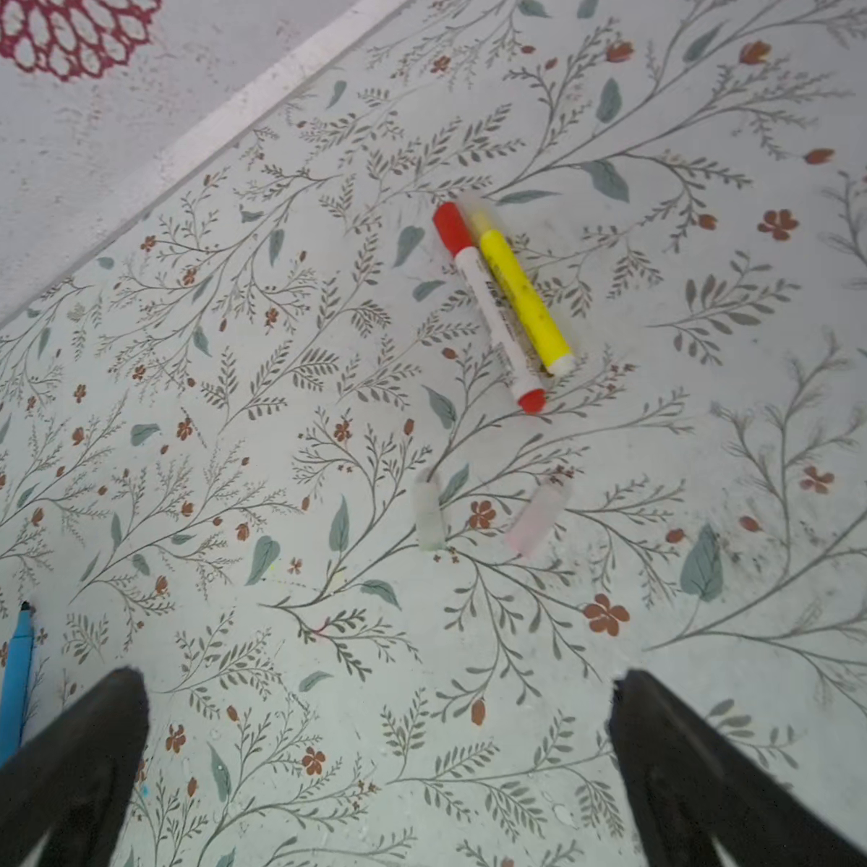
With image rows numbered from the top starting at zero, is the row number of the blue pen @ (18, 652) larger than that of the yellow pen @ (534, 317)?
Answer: Yes.
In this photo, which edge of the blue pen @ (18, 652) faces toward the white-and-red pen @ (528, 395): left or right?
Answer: Right.
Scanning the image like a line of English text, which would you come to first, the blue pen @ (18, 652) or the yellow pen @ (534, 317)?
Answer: The blue pen.
